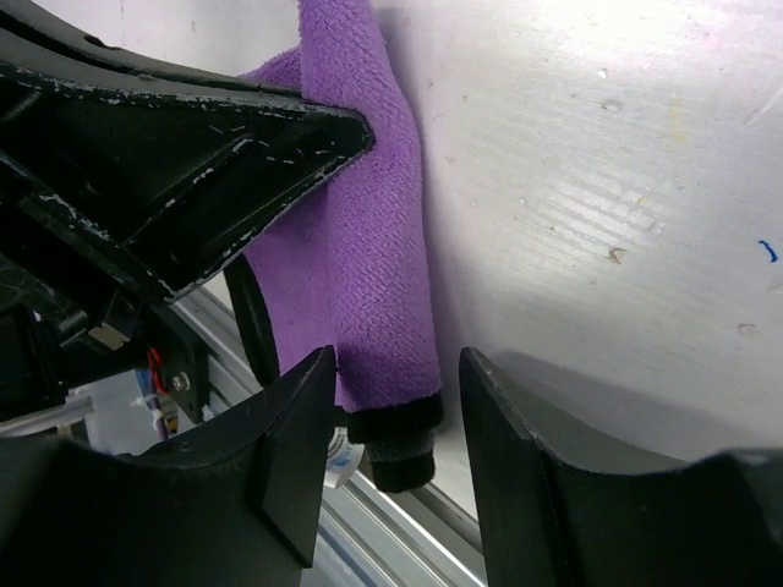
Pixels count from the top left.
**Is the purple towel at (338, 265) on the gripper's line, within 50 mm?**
yes

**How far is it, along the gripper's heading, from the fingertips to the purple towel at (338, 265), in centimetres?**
about 2.8 cm

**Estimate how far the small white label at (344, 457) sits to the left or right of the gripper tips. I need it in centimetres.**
2.2 cm left

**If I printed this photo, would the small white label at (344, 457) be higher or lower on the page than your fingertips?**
lower

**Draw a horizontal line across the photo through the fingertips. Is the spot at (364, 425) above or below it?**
below

